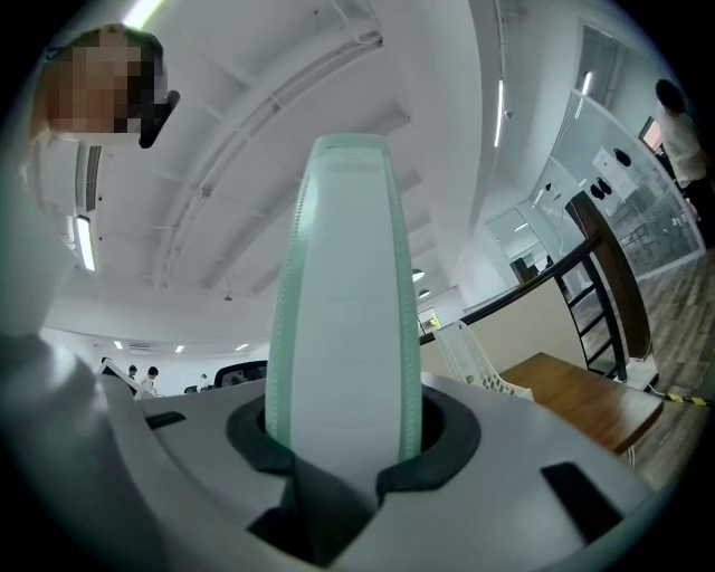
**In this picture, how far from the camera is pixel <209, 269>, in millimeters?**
approx. 3069 millimeters

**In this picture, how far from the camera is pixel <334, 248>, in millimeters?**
approx. 71 millimeters

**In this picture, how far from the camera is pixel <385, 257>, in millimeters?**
approx. 71 millimeters

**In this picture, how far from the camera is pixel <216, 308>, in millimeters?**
approx. 3796 millimeters

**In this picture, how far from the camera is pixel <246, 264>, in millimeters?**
approx. 3363 millimeters

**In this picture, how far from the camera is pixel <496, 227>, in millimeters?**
approx. 2718 millimeters

